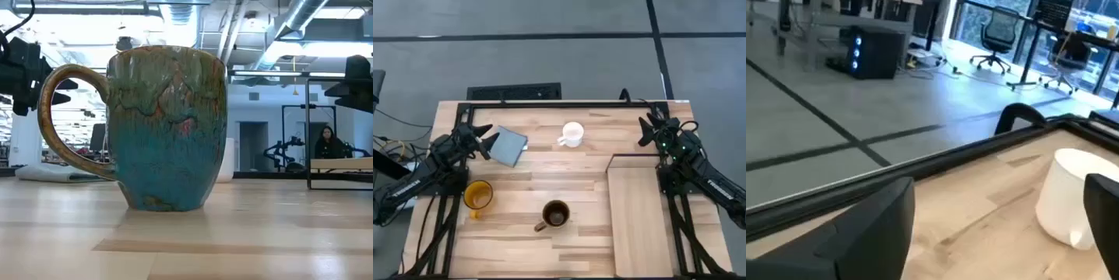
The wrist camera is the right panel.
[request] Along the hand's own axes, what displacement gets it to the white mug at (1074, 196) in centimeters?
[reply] right by 10.5 centimetres, down by 13.6 centimetres, forward by 22.4 centimetres
